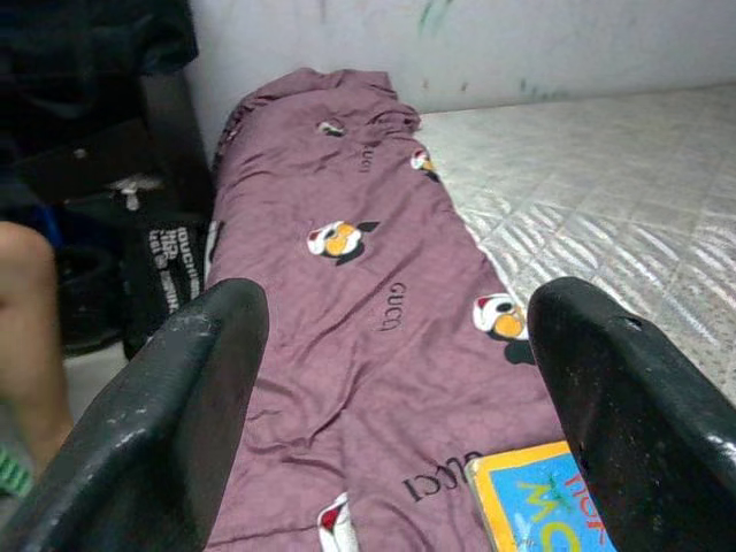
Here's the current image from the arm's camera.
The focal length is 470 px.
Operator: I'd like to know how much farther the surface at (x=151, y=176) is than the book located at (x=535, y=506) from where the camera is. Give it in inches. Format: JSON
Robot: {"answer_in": 25.6}
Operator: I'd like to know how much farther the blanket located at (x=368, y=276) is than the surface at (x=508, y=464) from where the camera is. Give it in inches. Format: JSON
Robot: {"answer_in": 11.3}
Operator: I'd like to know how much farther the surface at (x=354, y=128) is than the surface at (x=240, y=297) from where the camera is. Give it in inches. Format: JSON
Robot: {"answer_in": 41.7}
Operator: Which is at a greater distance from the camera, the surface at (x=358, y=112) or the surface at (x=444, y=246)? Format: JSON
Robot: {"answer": "surface at (x=358, y=112)"}
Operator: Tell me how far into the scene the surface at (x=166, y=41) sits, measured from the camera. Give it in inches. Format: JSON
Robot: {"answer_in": 36.3}
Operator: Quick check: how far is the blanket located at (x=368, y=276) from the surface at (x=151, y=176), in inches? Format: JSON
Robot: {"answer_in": 24.9}
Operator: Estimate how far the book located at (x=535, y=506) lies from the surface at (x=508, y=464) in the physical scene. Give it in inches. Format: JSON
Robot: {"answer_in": 1.5}
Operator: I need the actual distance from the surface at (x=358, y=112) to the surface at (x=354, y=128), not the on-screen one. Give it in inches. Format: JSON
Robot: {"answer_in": 2.7}
